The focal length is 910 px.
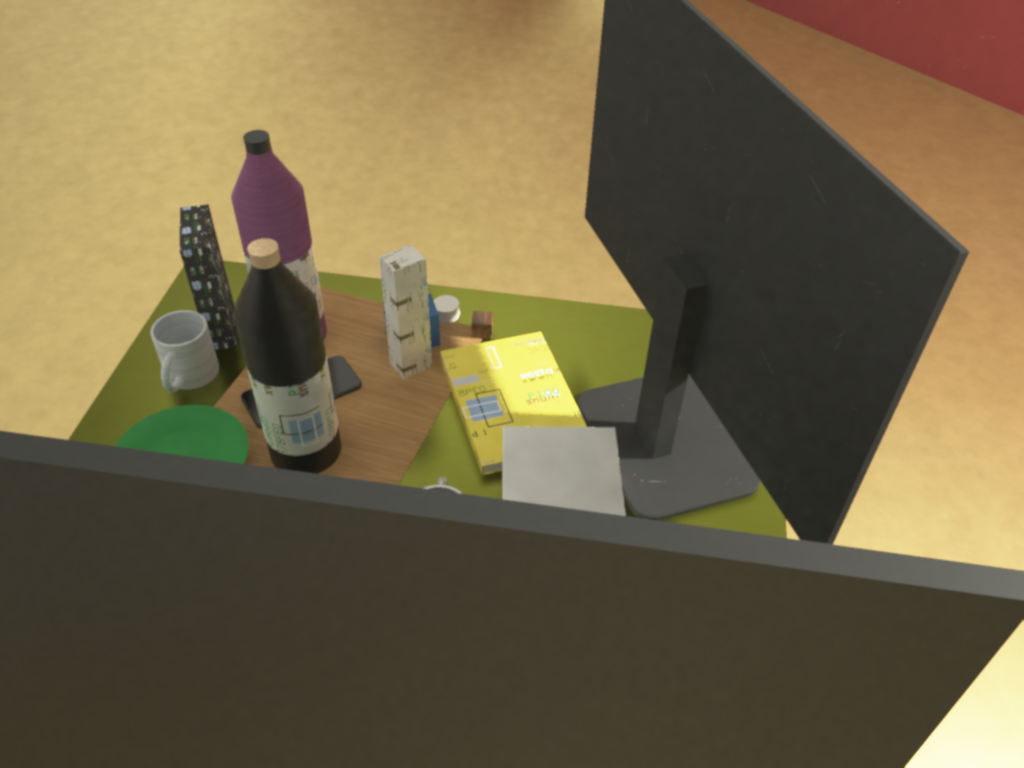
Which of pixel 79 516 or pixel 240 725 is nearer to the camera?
pixel 79 516

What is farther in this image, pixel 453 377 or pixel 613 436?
pixel 453 377

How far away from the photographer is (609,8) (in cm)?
103.1

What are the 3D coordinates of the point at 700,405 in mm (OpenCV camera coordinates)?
(247, 28, 1193)

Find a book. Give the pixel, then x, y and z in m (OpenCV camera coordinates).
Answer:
[507, 392], at (-0.006, 0.011, 1.190)

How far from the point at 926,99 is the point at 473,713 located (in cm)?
342.0

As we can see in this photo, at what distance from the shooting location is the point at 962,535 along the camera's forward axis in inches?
79.24

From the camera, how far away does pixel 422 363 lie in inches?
48.48

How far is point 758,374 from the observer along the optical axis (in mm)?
886

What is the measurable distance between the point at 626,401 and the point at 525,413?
5.41 inches

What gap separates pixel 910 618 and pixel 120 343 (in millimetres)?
2266

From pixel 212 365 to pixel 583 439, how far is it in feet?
1.694

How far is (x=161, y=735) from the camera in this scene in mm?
825

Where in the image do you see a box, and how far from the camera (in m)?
[406, 310], 1.152 m

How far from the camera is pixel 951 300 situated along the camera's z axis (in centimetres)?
258.8

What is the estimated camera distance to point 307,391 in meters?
1.015

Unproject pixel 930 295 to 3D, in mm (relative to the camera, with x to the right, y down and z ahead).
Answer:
(291, -62, 634)

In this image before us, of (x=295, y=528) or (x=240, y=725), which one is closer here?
(x=295, y=528)

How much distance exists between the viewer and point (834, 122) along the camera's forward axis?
129.40 inches
